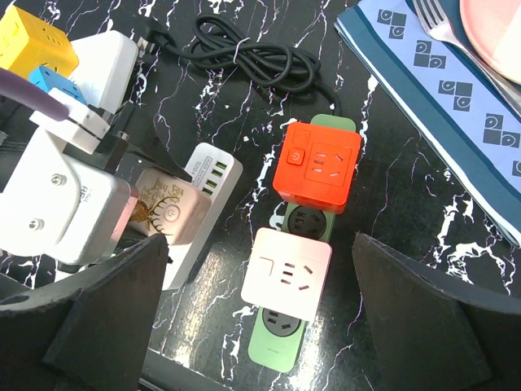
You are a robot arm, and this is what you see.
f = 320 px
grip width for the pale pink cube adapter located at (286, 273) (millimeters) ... 59
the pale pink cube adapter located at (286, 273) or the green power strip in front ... pale pink cube adapter
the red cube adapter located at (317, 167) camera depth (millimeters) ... 250
